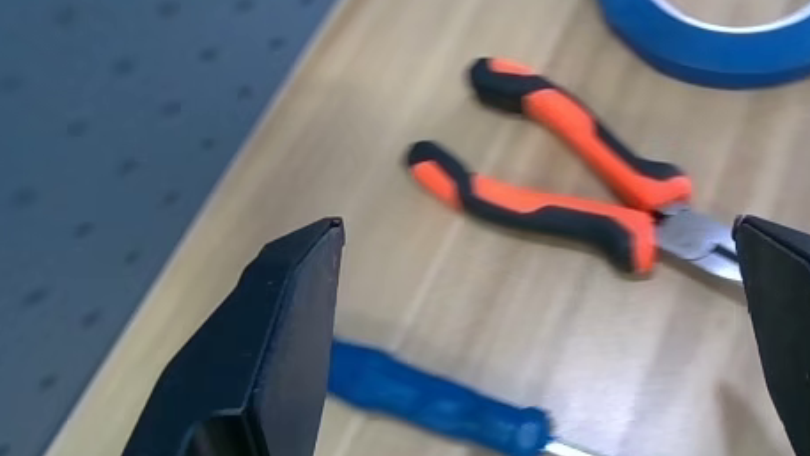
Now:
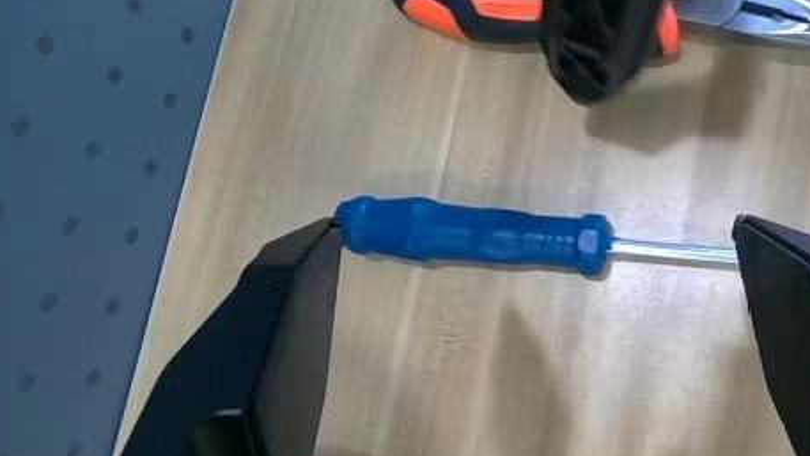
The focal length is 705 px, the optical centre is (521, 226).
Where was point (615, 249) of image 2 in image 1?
[549, 449]
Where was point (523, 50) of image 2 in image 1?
[510, 234]
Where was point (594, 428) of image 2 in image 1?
out of view
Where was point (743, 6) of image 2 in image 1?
[716, 249]
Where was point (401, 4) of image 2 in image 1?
[410, 167]
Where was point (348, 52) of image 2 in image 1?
[350, 195]
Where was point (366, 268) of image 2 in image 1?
hidden
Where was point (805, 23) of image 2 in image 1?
hidden
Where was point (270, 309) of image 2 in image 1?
on the gripper
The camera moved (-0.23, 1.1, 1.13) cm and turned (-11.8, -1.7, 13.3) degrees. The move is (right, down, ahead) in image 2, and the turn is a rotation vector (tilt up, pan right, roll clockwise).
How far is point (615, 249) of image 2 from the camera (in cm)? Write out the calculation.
Match in image 1: (549, 449)
Lens distortion: small
With the camera's turn undone = (549, 449) rotated by (11.8, 1.7, -13.3) degrees = (601, 284)
Disparity in y = 284 - 249 = 35 px
Pixels from centre = 284 - 226 = 58 px
Depth = (focal length · move down - pixels from centre · move ahead) / disparity = (705 · 1.1 - 58 · 1.13) / 35 = (775.5 - 65.54) / 35 = 709.96 / 35 = 20.3 cm
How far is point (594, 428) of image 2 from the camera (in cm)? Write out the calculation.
Match in image 1: out of view, so can't triangulate
Depth by eye ≈ 20.6 cm
